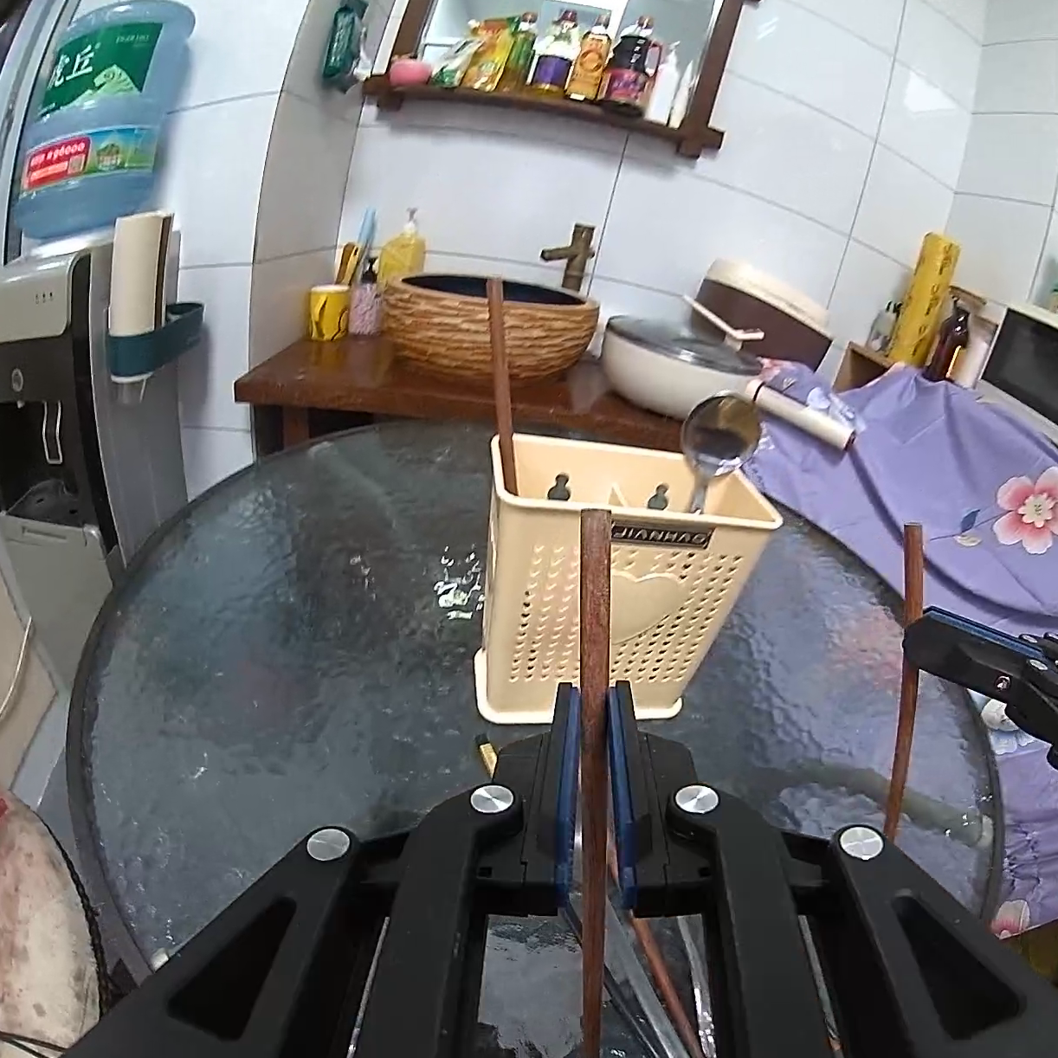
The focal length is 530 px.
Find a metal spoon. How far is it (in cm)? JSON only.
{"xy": [719, 432], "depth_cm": 28.3}
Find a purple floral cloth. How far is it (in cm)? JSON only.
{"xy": [1028, 545], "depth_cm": 63.8}
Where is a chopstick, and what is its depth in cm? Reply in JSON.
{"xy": [912, 584], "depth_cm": 15.9}
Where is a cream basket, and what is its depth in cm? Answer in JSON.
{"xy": [681, 569], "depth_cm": 26.0}
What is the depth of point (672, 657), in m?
0.305
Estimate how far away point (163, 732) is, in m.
0.225
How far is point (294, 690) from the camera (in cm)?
28.5
